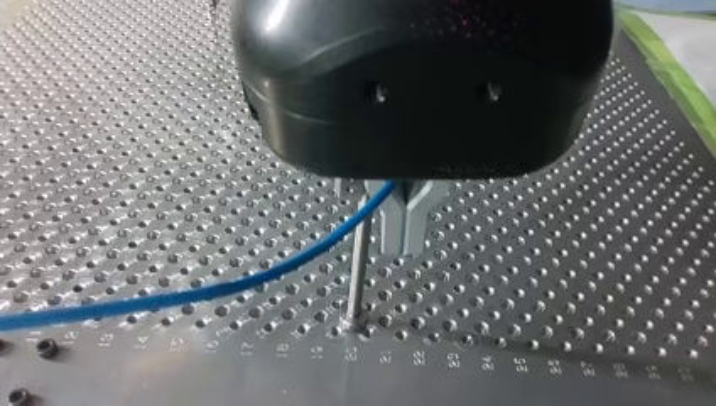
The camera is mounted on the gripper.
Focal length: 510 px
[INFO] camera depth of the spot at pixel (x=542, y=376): 298 mm.
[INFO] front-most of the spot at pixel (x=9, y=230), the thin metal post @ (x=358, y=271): The thin metal post @ (x=358, y=271).
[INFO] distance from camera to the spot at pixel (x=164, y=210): 375 mm.
